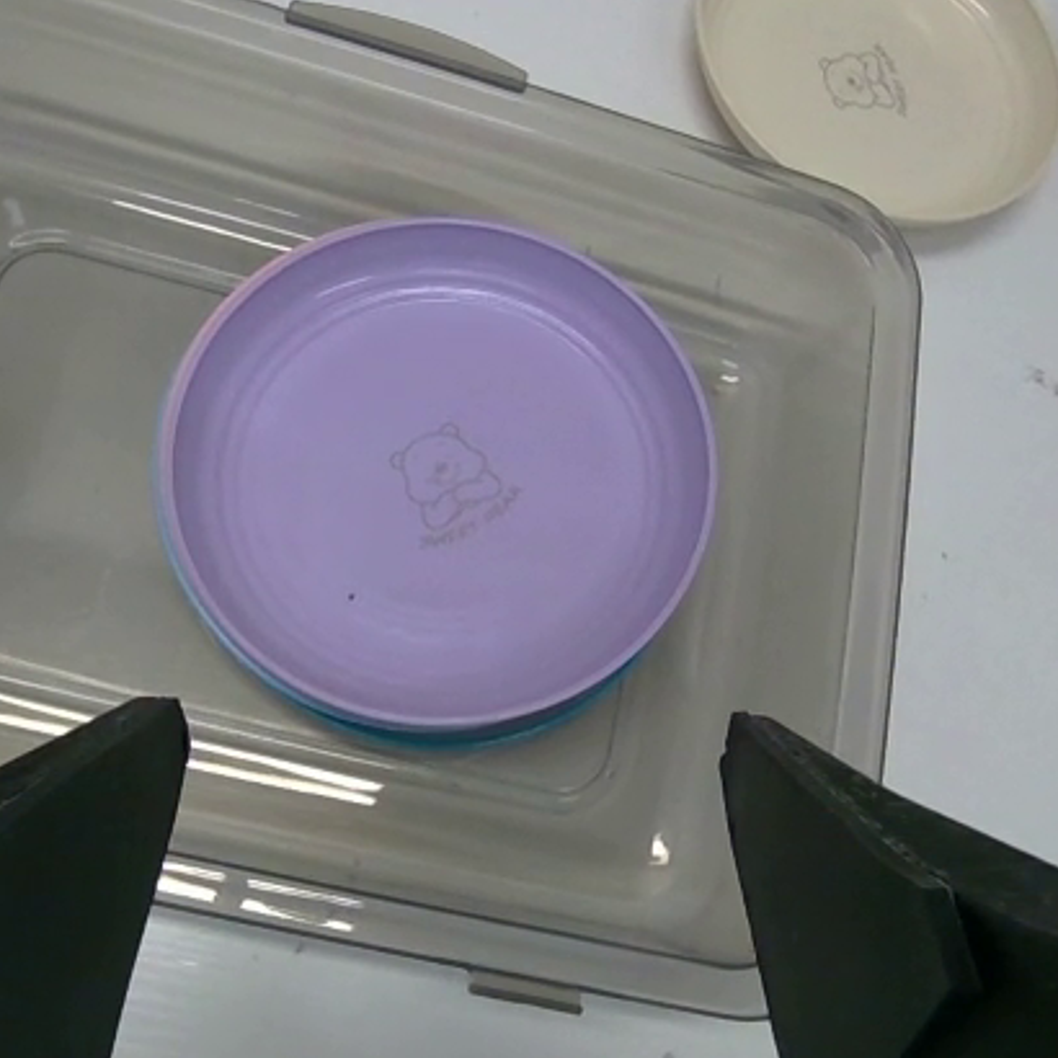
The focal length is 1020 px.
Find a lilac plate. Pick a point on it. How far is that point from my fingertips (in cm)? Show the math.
Where the fingertips would meet: pixel (446, 729), depth ≈ 14.9 cm
Lilac plate: pixel (439, 452), depth ≈ 38.2 cm
Ahead = object depth - fingertip depth = 38.2 - 14.9 = 23.3 cm
Right of the fingertips ≈ -1.2 cm
Down from the fingertips ≈ -7.8 cm
Straight-line distance = √(ahead² + right² + down²) = √(23.3² + (-1.2)² + (-7.8)²) = 24.6 cm
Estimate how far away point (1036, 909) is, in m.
0.074
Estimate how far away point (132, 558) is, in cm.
39.3
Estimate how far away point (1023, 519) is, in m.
0.470
